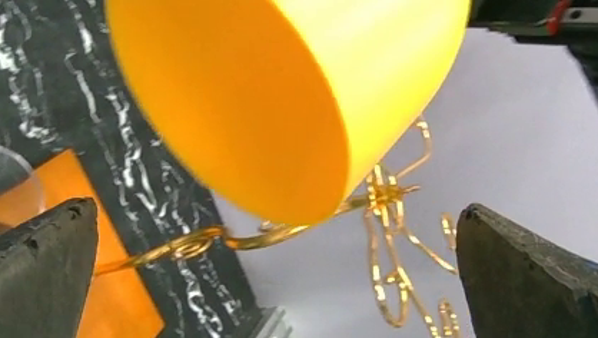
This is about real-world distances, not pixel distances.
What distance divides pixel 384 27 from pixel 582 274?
0.072 m

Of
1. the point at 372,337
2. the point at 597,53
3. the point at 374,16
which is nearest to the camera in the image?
the point at 374,16

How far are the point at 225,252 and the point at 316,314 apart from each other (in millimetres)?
173

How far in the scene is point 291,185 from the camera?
160mm

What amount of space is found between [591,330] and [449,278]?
28.70 inches

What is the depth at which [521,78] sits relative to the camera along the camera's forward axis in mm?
671

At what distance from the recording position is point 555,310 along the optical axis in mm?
97

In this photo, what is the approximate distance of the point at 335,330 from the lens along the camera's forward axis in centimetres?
90.1

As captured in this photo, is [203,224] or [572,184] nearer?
[572,184]

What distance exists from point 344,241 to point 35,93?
1.396 ft

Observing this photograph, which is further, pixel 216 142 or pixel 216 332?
pixel 216 332

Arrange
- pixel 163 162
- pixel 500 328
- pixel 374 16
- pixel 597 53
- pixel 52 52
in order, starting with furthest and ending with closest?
pixel 163 162 → pixel 52 52 → pixel 597 53 → pixel 374 16 → pixel 500 328

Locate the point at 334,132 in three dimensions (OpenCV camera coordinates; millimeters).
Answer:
(8, -8, 139)

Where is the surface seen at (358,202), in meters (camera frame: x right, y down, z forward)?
(0.043, 0.024, 0.457)

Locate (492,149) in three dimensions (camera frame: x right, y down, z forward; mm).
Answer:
(220, -23, 708)

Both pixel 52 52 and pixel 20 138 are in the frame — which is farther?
pixel 52 52

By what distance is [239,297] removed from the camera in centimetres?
83.8

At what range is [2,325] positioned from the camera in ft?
0.325

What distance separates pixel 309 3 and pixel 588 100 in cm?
60.8

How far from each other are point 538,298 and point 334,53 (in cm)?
6.3

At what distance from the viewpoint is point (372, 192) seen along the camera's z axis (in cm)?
45.5

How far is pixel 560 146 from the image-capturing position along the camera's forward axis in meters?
0.684

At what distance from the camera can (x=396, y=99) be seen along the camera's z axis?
0.152 metres
